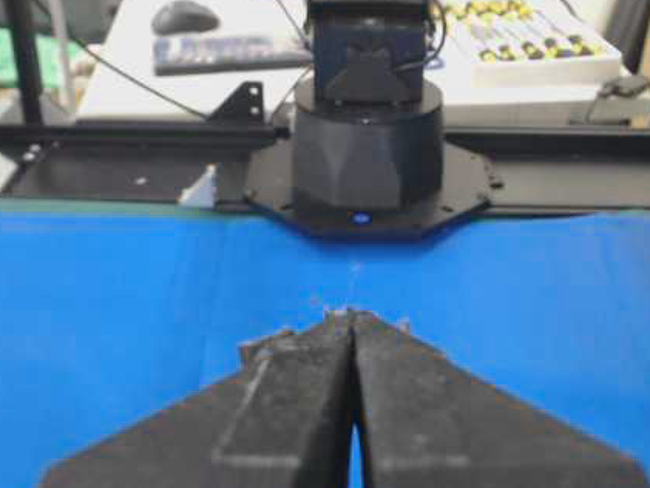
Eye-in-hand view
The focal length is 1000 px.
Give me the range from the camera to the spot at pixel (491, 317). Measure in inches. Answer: 27.0 inches.
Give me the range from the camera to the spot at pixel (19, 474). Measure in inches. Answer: 21.7 inches.
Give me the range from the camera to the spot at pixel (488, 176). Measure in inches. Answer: 34.3 inches.
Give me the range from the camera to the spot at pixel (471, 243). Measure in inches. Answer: 30.6 inches.
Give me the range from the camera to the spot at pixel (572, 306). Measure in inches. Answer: 27.4 inches.
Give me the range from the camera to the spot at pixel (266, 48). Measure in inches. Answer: 51.8 inches.
